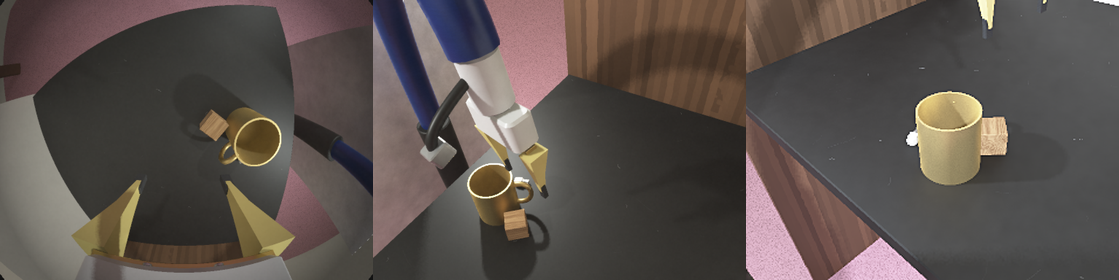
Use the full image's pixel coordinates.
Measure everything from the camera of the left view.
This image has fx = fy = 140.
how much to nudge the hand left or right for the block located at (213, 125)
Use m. Approximately 0.057 meters right.
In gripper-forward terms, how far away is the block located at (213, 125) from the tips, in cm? That'd be 13.0 centimeters.
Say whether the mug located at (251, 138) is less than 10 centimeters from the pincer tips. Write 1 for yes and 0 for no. 0
